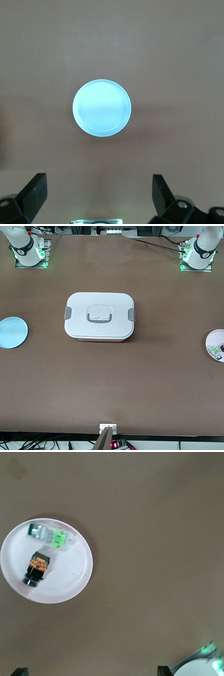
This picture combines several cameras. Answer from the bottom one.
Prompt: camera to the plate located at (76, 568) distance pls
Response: 47.7 cm

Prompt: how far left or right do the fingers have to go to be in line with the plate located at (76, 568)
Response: left by 6.0 cm

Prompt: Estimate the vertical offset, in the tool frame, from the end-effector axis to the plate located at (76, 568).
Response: up by 8.1 cm

